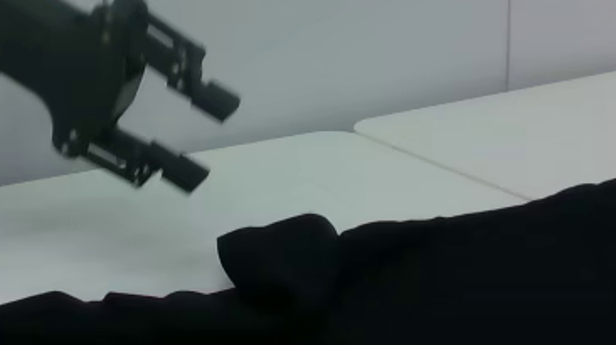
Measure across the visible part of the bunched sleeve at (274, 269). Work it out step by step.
Physical size ≈ 6.2 cm
Edge pixels: (231, 279), (336, 256)
Size in the image = √((336 − 231)² + (279 − 256)²) = 107 px
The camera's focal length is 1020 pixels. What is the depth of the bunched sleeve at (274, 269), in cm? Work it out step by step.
Distance from the camera = focal length × physical size / size in the image = 1020 × 6.2 / 107 = 59.1 cm
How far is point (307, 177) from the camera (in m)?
0.750
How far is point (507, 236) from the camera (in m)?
0.597
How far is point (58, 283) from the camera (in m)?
0.595
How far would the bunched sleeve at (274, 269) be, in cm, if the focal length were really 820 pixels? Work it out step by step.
Distance from the camera = focal length × physical size / size in the image = 820 × 6.2 / 107 = 47.5 cm
